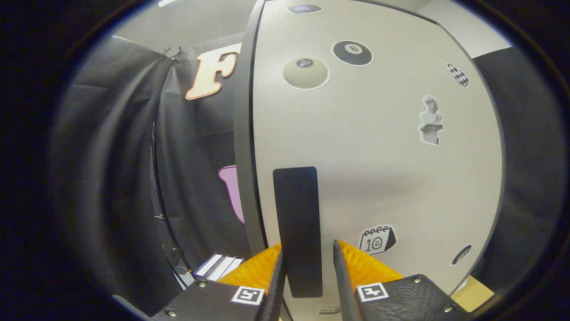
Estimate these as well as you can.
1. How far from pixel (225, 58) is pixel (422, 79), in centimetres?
79.3 cm
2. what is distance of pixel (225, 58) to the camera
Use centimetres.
64.2 cm
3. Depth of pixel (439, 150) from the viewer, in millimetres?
132 mm
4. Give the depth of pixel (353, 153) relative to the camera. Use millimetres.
142 mm
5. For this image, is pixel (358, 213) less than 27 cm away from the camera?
yes
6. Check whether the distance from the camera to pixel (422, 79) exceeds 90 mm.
yes
